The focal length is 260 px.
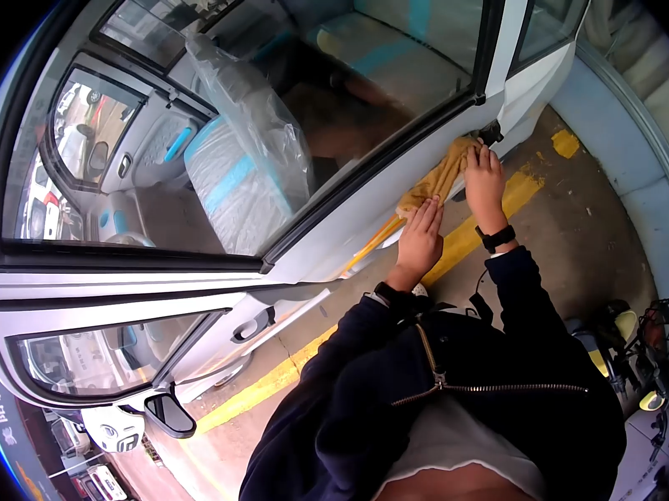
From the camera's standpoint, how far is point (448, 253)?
1245mm

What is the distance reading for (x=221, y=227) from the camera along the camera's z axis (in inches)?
38.86

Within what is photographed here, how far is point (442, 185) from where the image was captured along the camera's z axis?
1.487ft

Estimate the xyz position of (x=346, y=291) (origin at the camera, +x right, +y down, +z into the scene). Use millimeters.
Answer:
(68, 236, 1468)

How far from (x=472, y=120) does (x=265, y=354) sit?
64.27 inches

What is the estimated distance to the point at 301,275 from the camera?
0.582 metres

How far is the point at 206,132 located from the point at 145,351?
1.010 m

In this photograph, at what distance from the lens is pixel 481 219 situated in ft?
1.286

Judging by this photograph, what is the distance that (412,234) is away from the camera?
1.498 ft

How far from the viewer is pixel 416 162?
1.695ft

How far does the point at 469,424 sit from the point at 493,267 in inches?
12.84

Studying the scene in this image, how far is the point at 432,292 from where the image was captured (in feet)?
4.208

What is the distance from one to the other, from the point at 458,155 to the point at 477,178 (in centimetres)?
5.8

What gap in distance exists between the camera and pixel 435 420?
0.166 metres

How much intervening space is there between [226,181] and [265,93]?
65.1cm

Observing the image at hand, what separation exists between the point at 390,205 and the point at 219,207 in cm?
74.9

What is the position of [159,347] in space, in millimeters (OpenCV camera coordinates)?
(-681, 356, 767)

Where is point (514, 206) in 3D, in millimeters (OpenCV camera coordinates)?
(988, -265, 1159)
